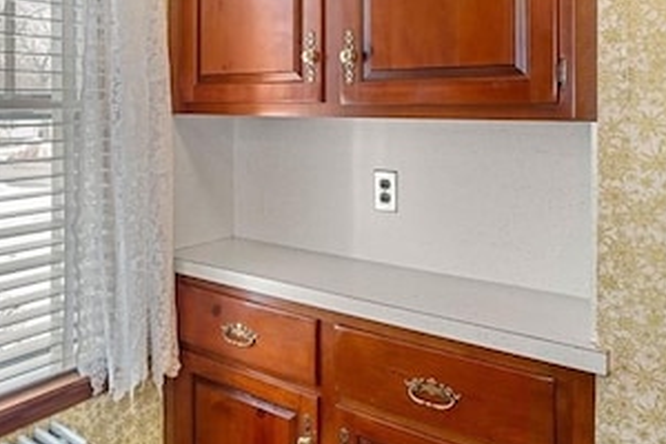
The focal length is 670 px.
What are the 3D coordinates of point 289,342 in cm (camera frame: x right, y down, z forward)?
(-13, 33, 193)

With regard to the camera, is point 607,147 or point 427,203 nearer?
point 607,147

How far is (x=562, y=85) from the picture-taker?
1.50 m

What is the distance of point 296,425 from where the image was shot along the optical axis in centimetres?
196

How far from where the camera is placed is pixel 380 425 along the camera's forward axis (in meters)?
1.80

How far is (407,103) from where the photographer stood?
5.57 ft

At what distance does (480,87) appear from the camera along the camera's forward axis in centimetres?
159

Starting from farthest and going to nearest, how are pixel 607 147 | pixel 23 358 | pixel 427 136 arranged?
pixel 427 136 > pixel 23 358 > pixel 607 147

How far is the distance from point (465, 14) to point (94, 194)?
108 cm

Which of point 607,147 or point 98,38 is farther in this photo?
point 98,38

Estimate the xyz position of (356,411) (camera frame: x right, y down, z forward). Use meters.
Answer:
(0.04, 0.47, 1.84)

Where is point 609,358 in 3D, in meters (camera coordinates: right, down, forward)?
(0.53, 0.26, 1.50)

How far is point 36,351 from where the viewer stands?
1795 mm

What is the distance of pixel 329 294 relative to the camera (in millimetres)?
1824

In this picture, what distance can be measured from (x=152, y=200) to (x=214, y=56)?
489 mm

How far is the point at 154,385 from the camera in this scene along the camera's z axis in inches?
86.3

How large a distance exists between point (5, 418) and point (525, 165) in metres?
1.54

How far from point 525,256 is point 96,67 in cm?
129

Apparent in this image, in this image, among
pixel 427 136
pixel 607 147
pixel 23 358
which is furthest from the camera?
pixel 427 136

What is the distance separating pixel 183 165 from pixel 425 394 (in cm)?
107

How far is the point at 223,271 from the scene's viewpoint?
2020 millimetres

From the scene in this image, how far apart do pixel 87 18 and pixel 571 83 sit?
121 cm
